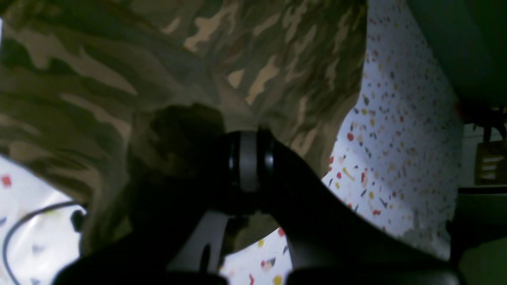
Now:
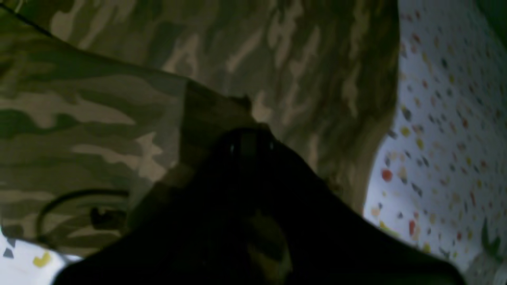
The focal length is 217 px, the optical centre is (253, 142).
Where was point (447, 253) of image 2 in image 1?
[385, 203]
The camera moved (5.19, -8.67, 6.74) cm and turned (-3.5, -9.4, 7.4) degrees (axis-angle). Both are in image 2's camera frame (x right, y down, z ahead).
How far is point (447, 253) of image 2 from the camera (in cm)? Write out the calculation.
In image 1: (385, 203)
Lens distortion: small
With the camera's turn undone = (385, 203) rotated by (3.5, 9.4, -7.4) degrees = (444, 174)
Disparity in y = 174 - 253 = -79 px
Pixels from centre = 174 - 142 = 32 px
Depth = (focal length * move down - pixels from centre * move ahead) / disparity = (217 * (-8.67) - 32 * 6.74) / (-79) = (-1881.39 - 215.68) / (-79) = -2097.07 / (-79) = 26.5 cm
